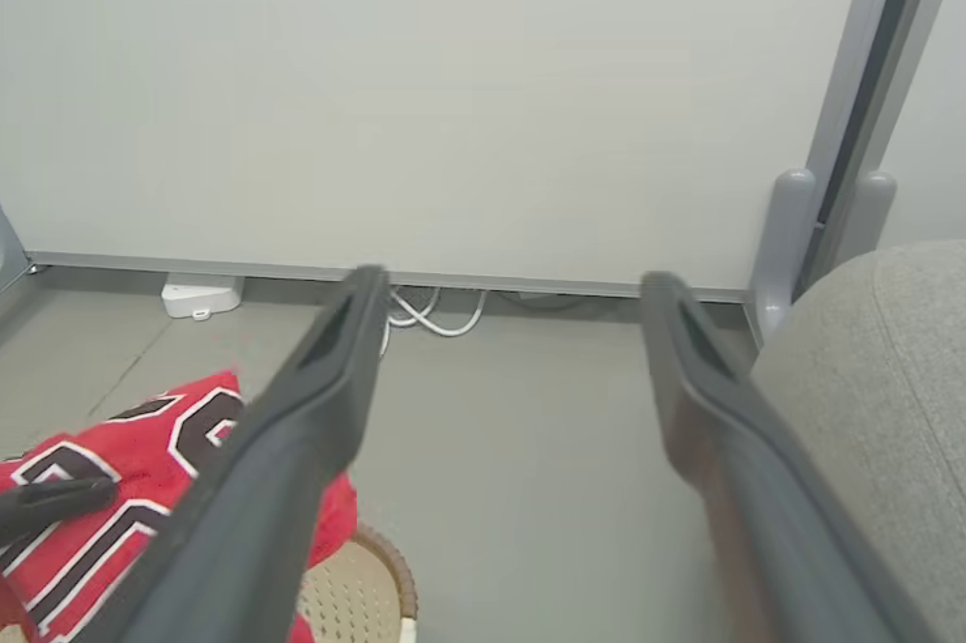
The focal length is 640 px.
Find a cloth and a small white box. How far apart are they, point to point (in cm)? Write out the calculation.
Cloth: pixel (38, 588), depth ≈ 19.2 cm
Small white box: pixel (201, 294), depth ≈ 82.4 cm
Offset across the image ≈ 26.7 cm
Depth offset = 82.4 - 19.2 = 63.2 cm
Straight-line distance = sqrt(offset across the image^2 + depth offset^2) = sqrt(26.7^2 + 63.2^2) = 68.6 cm
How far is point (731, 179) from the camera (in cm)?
66.4
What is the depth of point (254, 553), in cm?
6.3
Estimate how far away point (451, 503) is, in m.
0.615
